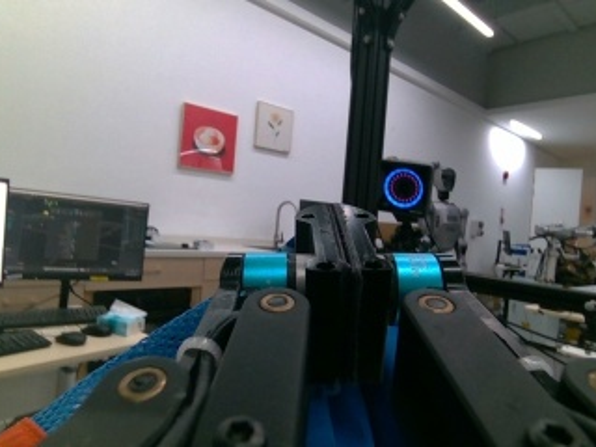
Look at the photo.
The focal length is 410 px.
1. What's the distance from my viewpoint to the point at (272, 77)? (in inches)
Close to 139.6in.
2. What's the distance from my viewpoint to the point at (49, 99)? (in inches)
Close to 97.9in.
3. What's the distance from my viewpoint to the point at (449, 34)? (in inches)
Close to 207.5in.
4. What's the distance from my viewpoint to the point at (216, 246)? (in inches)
Close to 117.1in.
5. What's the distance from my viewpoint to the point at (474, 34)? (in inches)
Close to 221.3in.
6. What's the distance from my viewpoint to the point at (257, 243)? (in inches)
Close to 137.2in.
